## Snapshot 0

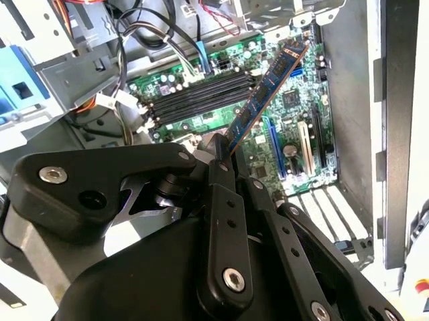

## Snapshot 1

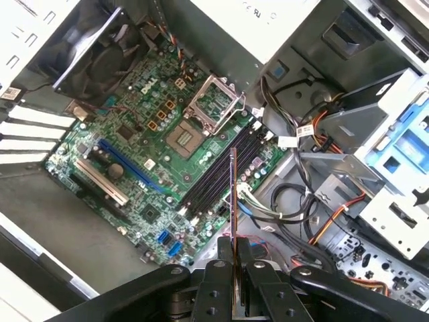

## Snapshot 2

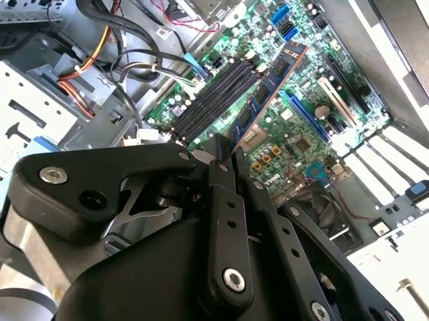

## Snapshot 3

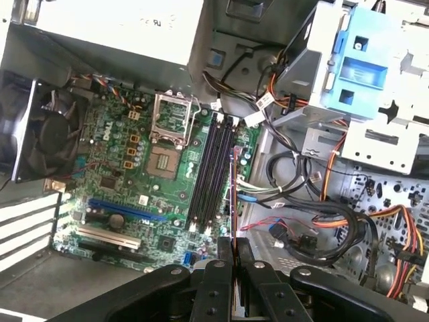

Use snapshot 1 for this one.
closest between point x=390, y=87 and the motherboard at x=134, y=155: point x=390, y=87
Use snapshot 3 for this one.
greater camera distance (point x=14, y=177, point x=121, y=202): point x=121, y=202
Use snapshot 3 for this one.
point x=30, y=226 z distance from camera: 12.5 inches
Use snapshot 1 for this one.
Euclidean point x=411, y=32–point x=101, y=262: 14.4 inches
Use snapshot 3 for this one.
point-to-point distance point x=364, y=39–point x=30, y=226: 15.8 inches
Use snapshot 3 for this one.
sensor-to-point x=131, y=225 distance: 14.5 inches
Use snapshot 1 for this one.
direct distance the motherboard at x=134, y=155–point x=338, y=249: 12.5 inches
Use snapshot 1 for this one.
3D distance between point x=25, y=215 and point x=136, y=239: 5.5 inches
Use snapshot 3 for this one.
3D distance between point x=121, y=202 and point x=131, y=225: 1.4 inches
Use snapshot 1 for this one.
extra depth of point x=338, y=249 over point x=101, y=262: 3.1 inches
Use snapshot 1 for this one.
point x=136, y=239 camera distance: 14.6 inches
